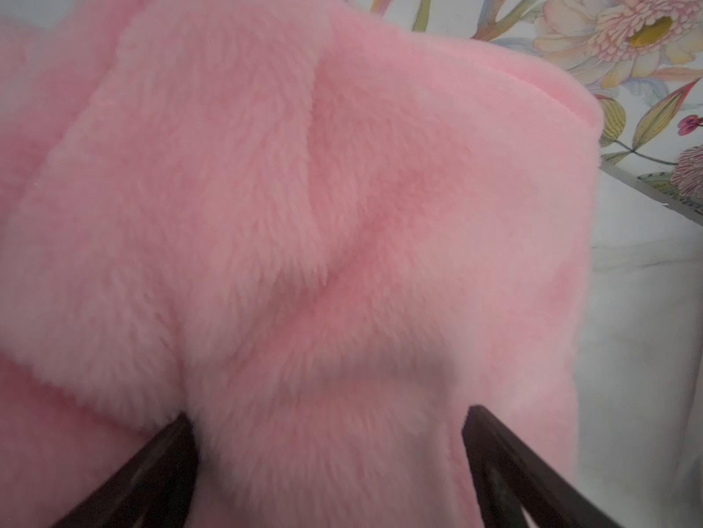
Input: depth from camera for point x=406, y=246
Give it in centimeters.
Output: approx. 8.6 cm
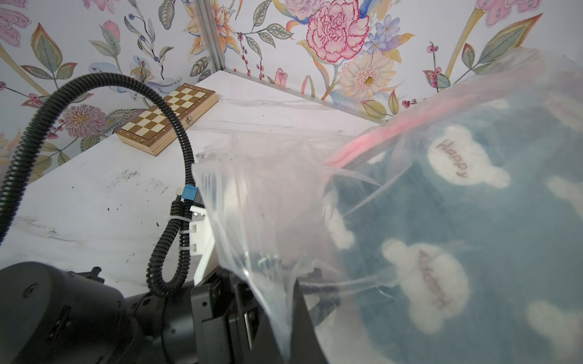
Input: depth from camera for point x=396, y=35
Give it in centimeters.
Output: approx. 44.0 cm
